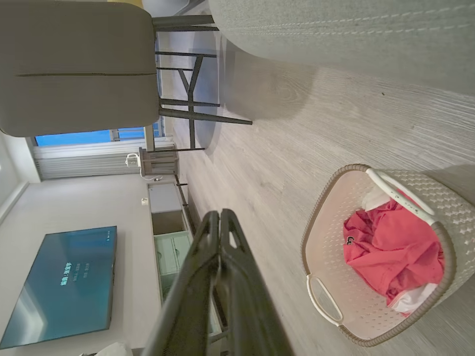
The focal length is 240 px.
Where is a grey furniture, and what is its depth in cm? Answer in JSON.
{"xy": [63, 52], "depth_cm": 74.7}
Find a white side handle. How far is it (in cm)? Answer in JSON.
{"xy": [384, 181], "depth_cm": 33.0}
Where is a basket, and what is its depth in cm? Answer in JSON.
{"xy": [367, 320], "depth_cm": 44.6}
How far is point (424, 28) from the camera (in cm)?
13.1
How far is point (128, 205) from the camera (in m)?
3.072
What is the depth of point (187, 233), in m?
2.182
